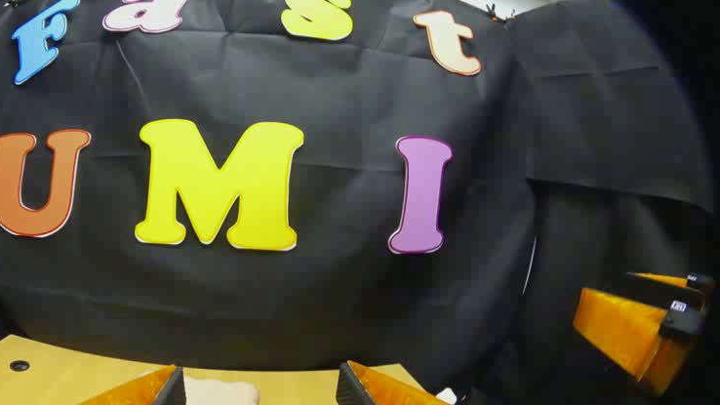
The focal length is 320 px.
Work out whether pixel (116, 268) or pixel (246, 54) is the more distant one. pixel (246, 54)
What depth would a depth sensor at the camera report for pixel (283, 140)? about 591 millimetres
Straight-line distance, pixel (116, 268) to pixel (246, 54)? about 593 millimetres
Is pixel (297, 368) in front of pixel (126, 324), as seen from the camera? no
